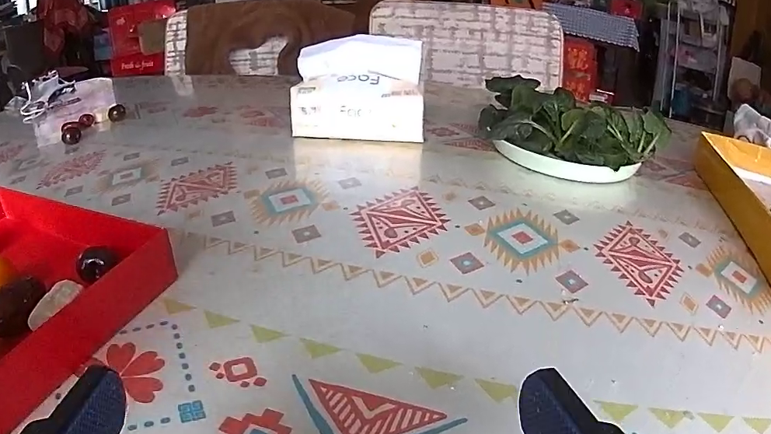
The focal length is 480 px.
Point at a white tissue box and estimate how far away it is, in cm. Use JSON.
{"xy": [339, 106], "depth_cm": 48.0}
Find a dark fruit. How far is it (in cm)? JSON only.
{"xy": [97, 260], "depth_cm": 28.2}
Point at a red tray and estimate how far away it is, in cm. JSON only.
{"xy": [41, 236], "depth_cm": 34.9}
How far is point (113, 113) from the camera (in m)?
0.627
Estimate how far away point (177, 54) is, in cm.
107.5
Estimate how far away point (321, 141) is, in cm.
50.7
